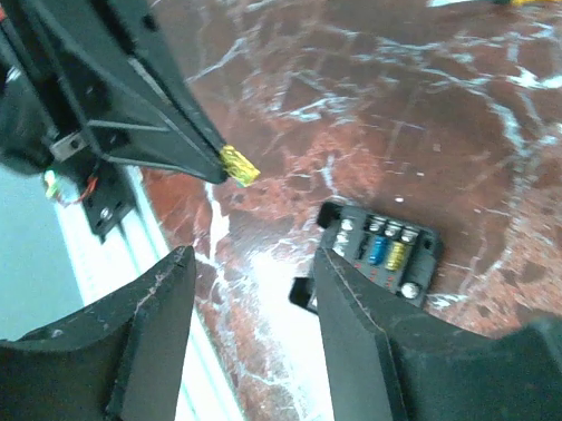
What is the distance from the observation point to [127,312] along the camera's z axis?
8.5cm

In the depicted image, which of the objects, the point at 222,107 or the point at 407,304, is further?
the point at 222,107

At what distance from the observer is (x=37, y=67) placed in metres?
0.19

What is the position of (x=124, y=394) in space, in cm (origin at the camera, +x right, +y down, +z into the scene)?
(-2.6, 3.1, 7.2)

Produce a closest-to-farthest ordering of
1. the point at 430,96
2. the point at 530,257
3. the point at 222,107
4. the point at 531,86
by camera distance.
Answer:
the point at 530,257, the point at 531,86, the point at 430,96, the point at 222,107

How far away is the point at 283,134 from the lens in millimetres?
406

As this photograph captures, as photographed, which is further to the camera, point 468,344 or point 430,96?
point 430,96

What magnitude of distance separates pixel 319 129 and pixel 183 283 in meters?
0.28

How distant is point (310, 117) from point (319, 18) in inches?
4.05

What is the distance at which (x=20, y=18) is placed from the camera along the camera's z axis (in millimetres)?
178

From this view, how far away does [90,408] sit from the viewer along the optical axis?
0.06 meters

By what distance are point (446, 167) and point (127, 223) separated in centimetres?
33.3

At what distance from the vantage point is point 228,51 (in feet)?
1.53

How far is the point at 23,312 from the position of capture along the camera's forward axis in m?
0.54

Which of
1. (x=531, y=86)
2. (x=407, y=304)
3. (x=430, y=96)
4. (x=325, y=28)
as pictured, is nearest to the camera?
(x=407, y=304)

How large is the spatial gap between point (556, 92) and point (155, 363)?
0.32 m

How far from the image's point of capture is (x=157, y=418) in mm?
95

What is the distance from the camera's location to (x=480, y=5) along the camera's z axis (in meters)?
0.34

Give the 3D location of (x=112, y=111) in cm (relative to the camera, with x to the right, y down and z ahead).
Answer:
(-8.7, -5.1, 21.8)

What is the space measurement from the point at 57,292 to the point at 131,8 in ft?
1.39

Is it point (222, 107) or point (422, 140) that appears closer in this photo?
point (422, 140)

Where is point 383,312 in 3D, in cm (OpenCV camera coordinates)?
(2.0, 2.0, 8.7)

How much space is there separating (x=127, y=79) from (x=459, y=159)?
24.1 centimetres
